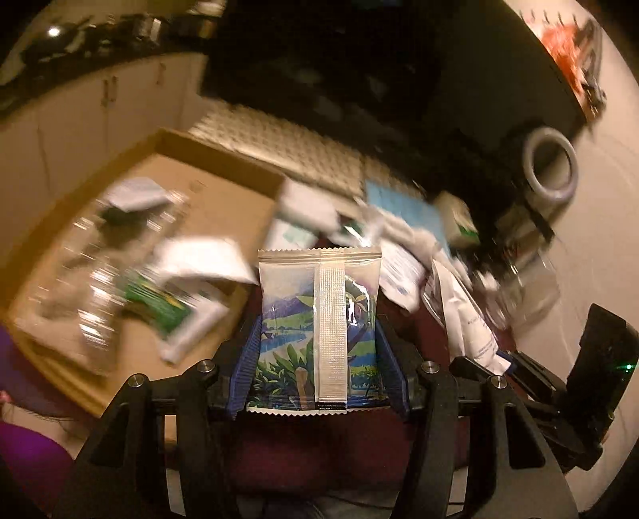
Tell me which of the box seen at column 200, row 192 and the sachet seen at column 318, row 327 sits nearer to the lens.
the sachet
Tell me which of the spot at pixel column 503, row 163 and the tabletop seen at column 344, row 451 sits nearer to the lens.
the tabletop seen at column 344, row 451
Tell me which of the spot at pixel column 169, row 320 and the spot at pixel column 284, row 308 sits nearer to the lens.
the spot at pixel column 284, row 308
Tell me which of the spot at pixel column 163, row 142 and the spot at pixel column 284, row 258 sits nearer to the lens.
the spot at pixel column 284, row 258
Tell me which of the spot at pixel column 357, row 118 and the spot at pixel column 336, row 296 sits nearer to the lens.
the spot at pixel column 336, row 296
